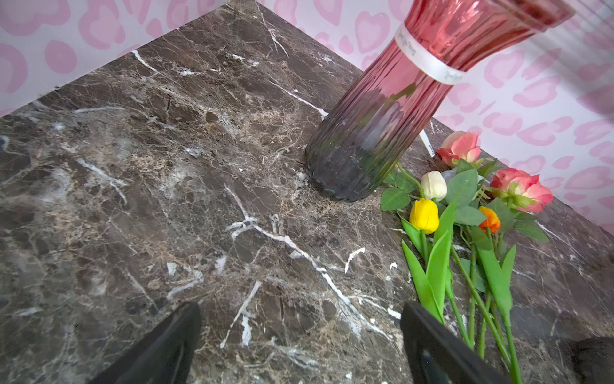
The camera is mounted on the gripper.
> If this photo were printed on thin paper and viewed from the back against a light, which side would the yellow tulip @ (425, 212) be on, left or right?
left
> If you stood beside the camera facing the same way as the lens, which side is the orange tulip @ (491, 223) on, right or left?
right
